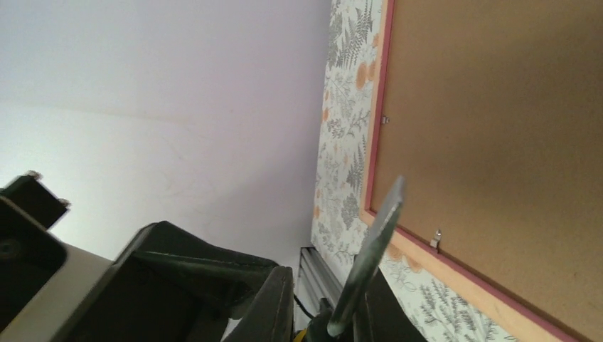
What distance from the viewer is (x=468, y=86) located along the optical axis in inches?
8.95

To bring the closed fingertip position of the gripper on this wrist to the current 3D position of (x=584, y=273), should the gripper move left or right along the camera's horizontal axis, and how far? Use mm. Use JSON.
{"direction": "right", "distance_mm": 133}

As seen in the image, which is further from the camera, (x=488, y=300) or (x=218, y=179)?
(x=218, y=179)

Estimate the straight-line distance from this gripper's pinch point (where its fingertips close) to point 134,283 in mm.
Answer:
92

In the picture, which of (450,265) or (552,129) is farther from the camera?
(450,265)

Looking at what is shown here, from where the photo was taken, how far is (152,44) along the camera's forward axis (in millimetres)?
610

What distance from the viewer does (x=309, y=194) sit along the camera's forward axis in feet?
2.363

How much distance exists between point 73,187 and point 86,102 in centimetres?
17.2

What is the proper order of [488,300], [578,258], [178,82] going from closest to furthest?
[578,258], [488,300], [178,82]

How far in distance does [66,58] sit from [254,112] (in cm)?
36.8

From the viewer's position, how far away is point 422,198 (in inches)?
10.75

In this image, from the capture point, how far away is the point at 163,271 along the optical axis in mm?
143

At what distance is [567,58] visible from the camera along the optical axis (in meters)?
0.158

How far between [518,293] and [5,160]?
2.609ft

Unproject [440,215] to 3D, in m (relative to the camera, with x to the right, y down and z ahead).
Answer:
(0.113, 0.034, 0.249)

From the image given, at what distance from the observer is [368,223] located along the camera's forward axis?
0.373m

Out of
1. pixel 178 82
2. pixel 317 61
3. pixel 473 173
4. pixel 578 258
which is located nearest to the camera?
pixel 578 258

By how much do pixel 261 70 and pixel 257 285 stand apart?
0.605 meters

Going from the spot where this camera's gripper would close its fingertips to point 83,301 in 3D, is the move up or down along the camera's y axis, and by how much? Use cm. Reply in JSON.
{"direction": "down", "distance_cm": 1.9}

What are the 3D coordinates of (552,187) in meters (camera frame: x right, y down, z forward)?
(0.133, 0.007, 0.161)

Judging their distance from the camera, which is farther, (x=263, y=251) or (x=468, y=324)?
(x=263, y=251)

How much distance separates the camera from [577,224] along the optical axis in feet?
0.488

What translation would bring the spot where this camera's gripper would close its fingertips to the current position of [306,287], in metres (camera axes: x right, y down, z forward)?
(0.005, 0.212, 0.565)

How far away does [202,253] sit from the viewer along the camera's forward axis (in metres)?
0.129

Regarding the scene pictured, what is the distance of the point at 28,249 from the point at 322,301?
1.539 feet

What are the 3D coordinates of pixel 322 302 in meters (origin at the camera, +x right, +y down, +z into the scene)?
(0.034, 0.220, 0.523)

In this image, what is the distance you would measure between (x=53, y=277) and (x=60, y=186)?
1.996 ft
